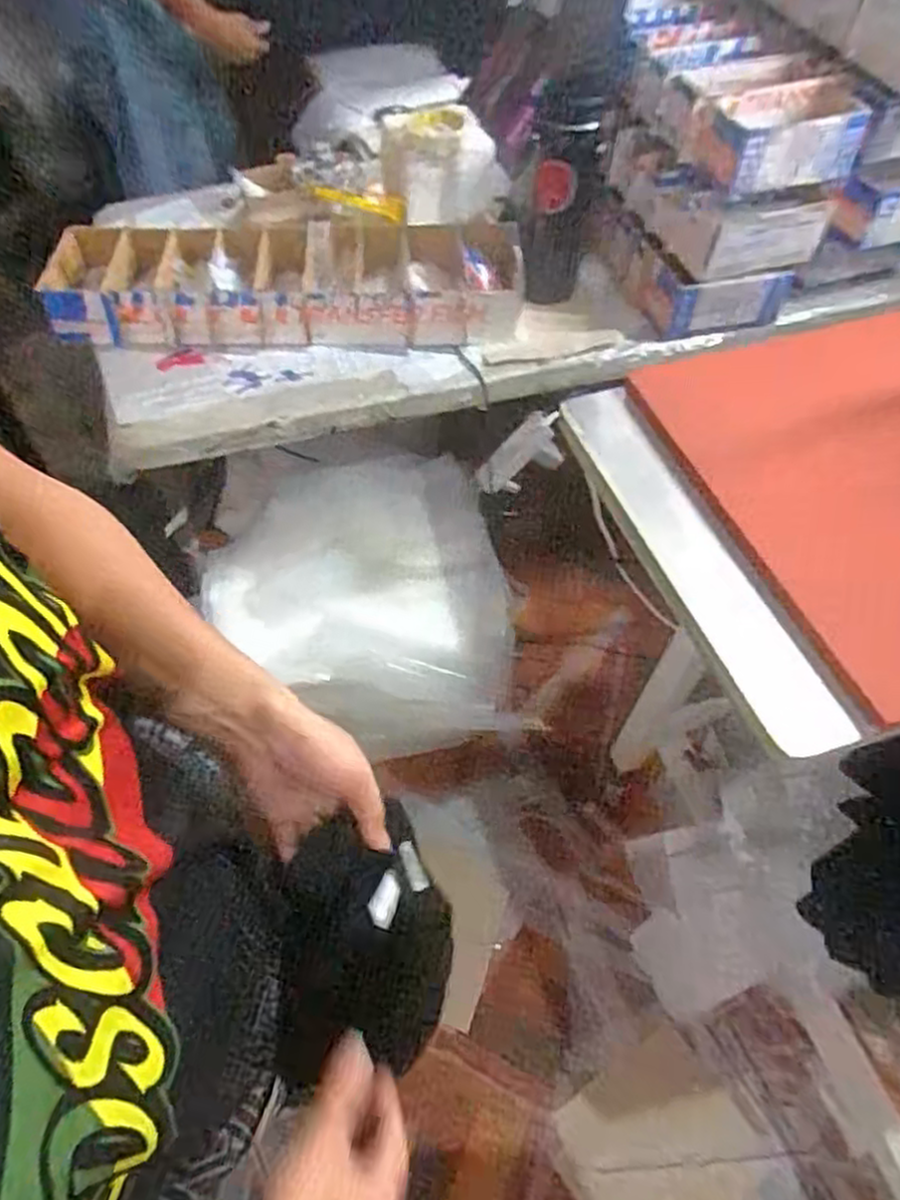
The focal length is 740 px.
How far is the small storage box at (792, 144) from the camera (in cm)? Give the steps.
Endpoints: (691, 151), (869, 127)
Actual size ≈ 21.4 cm
Size in the image = √((869 - 691)² + (151 - 127)²) = 180 px
Distance from the camera = focal length × actual size / size in the image = 740 × 21.4 / 180 = 88.0 cm
